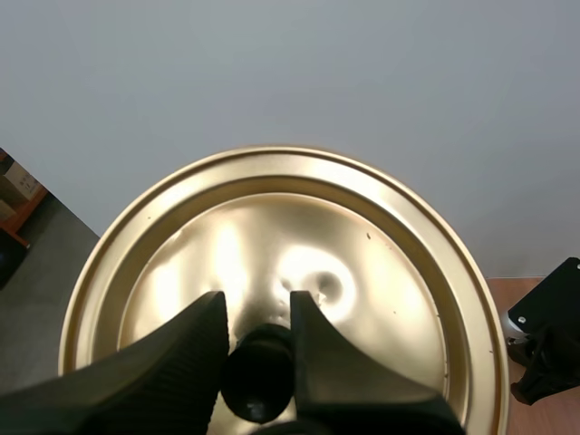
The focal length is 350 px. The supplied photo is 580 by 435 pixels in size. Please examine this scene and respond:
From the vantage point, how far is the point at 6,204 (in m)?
2.22

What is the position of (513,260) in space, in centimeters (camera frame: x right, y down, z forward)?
(31.4, 6.3, 50.6)

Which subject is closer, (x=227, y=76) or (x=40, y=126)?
(x=227, y=76)

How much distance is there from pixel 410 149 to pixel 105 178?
1.253 feet

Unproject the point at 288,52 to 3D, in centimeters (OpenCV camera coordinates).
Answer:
(-0.7, -14.8, 31.5)

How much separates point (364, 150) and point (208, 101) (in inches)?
6.80

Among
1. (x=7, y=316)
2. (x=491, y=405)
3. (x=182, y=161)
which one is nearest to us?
(x=491, y=405)

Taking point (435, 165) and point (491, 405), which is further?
point (435, 165)

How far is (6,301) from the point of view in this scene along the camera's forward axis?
190.4 centimetres

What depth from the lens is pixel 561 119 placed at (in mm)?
336

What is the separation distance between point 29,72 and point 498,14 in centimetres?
43.8

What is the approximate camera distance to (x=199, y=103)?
36.2cm

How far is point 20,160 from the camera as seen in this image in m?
0.44

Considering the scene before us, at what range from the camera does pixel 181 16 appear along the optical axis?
0.988ft

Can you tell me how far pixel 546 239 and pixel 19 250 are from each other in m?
2.62

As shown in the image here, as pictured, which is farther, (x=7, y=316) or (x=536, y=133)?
(x=7, y=316)

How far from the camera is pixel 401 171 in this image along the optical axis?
1.321 feet

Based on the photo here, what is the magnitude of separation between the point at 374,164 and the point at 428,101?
0.293 ft

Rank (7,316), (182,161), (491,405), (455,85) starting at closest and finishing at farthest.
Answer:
(491,405)
(455,85)
(182,161)
(7,316)

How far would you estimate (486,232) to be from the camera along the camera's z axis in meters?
0.47

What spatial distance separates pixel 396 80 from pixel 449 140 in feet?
0.30

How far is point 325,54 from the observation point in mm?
314

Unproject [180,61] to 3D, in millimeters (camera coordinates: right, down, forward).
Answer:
(-109, -147, 331)
